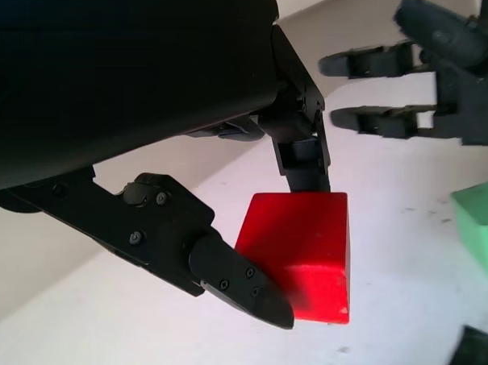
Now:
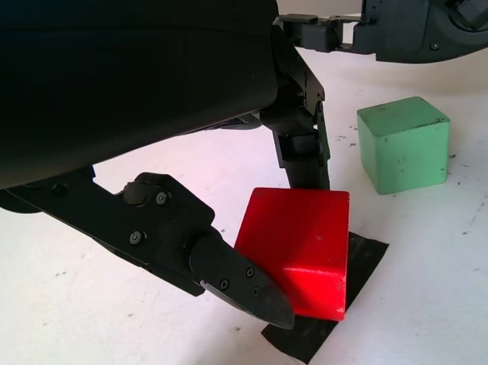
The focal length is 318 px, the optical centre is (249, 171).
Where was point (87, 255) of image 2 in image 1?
[200, 342]
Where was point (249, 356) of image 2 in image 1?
out of view
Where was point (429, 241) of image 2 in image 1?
out of view
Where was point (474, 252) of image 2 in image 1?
out of view
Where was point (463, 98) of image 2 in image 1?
out of view
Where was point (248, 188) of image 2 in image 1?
hidden
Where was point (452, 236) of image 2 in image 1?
out of view
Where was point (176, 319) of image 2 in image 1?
out of view
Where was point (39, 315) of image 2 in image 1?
out of view
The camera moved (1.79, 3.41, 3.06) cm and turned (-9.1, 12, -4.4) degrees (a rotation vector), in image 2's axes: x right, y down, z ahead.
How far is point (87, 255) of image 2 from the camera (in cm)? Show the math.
In image 1: (200, 342)
Lens distortion: small
With the camera's turn undone = (200, 342) rotated by (9.1, -12, 4.4) degrees = (123, 283)
Parallax in x = 123 - 87 = 36 px
Pixels from centre = 123 - 249 = -126 px
Depth = (focal length * move right - pixels from centre * move ahead) / parallax = (318 * 1.79 - (-126) * 3.06) / 36 = (569.22 - (-385.56)) / 36 = 954.78 / 36 = 26.5 cm
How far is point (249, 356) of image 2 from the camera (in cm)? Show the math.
In image 1: out of view, so can't triangulate
Estimated depth: about 16.2 cm
